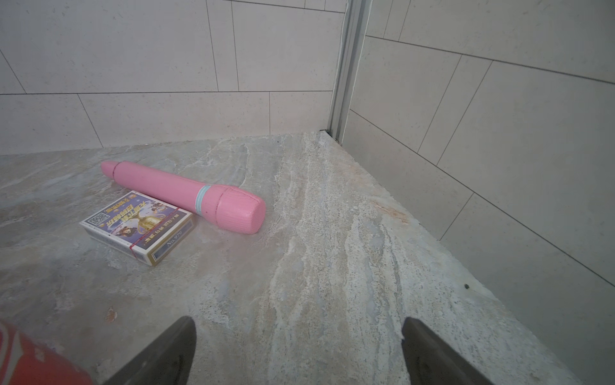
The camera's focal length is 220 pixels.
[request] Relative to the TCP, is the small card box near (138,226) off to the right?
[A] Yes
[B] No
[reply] [B] No
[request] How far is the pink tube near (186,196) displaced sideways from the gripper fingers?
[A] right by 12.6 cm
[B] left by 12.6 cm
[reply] [B] left by 12.6 cm
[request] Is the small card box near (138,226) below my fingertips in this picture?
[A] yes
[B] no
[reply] [B] no
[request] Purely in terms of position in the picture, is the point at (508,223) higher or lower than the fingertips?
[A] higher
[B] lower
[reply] [A] higher
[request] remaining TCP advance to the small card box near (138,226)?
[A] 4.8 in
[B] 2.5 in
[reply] [A] 4.8 in
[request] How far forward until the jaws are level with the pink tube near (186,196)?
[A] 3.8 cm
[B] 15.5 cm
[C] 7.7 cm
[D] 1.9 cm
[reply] [B] 15.5 cm
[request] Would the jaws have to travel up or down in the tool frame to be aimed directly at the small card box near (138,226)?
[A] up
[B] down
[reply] [B] down
